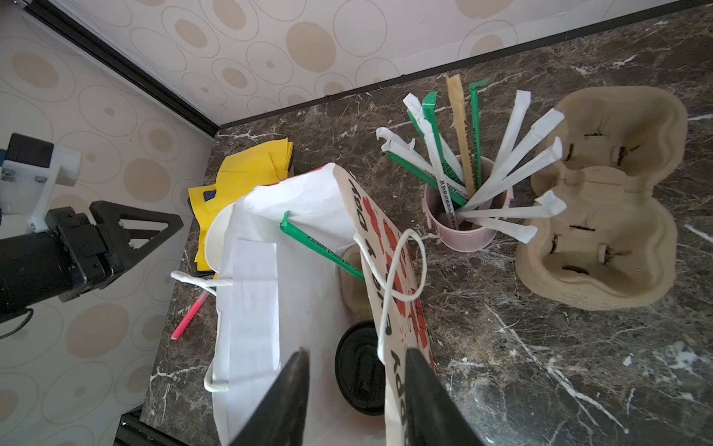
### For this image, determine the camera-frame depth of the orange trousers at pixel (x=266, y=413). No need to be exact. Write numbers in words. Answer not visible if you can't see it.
not visible

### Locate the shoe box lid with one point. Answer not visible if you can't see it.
not visible

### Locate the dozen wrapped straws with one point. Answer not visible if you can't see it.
(x=513, y=126)

